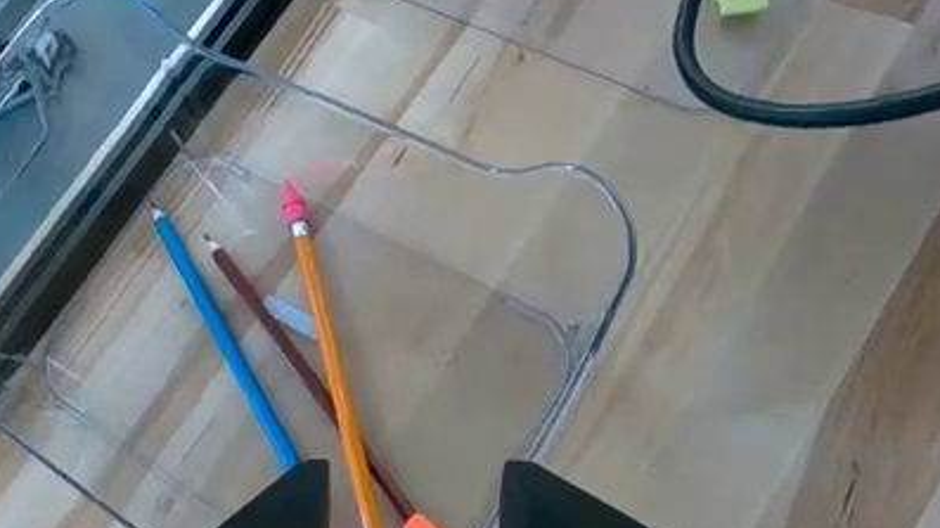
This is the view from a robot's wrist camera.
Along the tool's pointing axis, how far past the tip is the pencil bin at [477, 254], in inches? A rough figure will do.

10 inches more.

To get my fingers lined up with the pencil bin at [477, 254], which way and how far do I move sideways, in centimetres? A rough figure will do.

Roughly 4 centimetres right for the pencil bin at [477, 254].

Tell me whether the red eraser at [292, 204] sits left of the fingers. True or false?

True

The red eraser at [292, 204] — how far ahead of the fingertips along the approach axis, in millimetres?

273 millimetres in the pointing direction.

